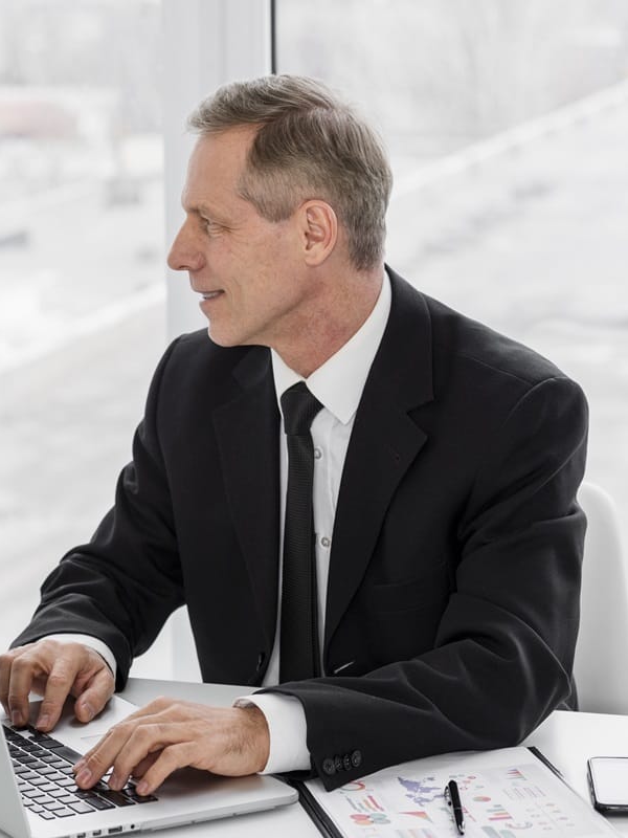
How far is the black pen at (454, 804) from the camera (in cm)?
242.4
